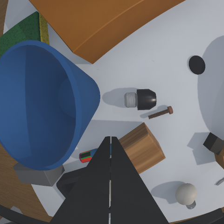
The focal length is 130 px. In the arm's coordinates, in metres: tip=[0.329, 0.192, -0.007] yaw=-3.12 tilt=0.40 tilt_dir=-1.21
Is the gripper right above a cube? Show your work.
Cube: at (214, 143)
Going straight down, the gripper lands at: (117, 120)
Error right in the image ~ 0.128 m
Error up in the image ~ -0.022 m
Image right, in the arm's axes = (cos(yaw), sin(yaw)) = (cos(-3.12), sin(-3.12)) = (-1.000, -0.022)
Image up, in the arm's axes = (-sin(yaw), cos(yaw)) = (0.022, -1.000)
Move = error right * image right + error up * image up = 0.128 * (-1.000, -0.022) + (-0.022) * (0.022, -1.000) = (-0.128, 0.019) m
Target = tip + move = (0.329, 0.192) + (-0.128, 0.019) = (0.201, 0.211) m
Distance to move = sqrt((-0.128)**2 + 0.019**2) = 0.129 m
Lined up (within 0.02 m)? 0.129 >= 0.02, so no
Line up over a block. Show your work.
Block: at (142, 148)
Going straight down, the gripper lands at: (117, 120)
Error right in the image ~ 0.029 m
Error up in the image ~ -0.015 m
Image right, in the arm's axes = (cos(yaw), sin(yaw)) = (cos(-3.12), sin(-3.12)) = (-1.000, -0.022)
Image up, in the arm's axes = (-sin(yaw), cos(yaw)) = (0.022, -1.000)
Move = error right * image right + error up * image up = 0.029 * (-1.000, -0.022) + (-0.015) * (0.022, -1.000) = (-0.029, 0.014) m
Target = tip + move = (0.329, 0.192) + (-0.029, 0.014) = (0.300, 0.206) m
Distance to move = sqrt((-0.029)**2 + 0.014**2) = 0.032 m
Lined up before the move (within 0.02 m)? 0.032 >= 0.02, so no
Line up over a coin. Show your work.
Coin: at (197, 65)
Going straight down, the gripper lands at: (117, 120)
Error right in the image ~ 0.099 m
Error up in the image ~ 0.074 m
Image right, in the arm's axes = (cos(yaw), sin(yaw)) = (cos(-3.12), sin(-3.12)) = (-1.000, -0.022)
Image up, in the arm's axes = (-sin(yaw), cos(yaw)) = (0.022, -1.000)
Move = error right * image right + error up * image up = 0.099 * (-1.000, -0.022) + 0.074 * (0.022, -1.000) = (-0.097, -0.076) m
Target = tip + move = (0.329, 0.192) + (-0.097, -0.076) = (0.232, 0.116) m
Distance to move = sqrt((-0.097)**2 + (-0.076)**2) = 0.123 m
Lined up before the move (within 0.02 m)? 0.123 >= 0.02, so no
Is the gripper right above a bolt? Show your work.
Bolt: at (162, 112)
Going straight down, the gripper lands at: (117, 120)
Error right in the image ~ 0.052 m
Error up in the image ~ 0.013 m
Image right, in the arm's axes = (cos(yaw), sin(yaw)) = (cos(-3.12), sin(-3.12)) = (-1.000, -0.022)
Image up, in the arm's axes = (-sin(yaw), cos(yaw)) = (0.022, -1.000)
Move = error right * image right + error up * image up = 0.052 * (-1.000, -0.022) + 0.013 * (0.022, -1.000) = (-0.052, -0.014) m
Target = tip + move = (0.329, 0.192) + (-0.052, -0.014) = (0.277, 0.178) m
Distance to move = sqrt((-0.052)**2 + (-0.014)**2) = 0.054 m
Lined up (within 0.02 m)? 0.054 >= 0.02, so no
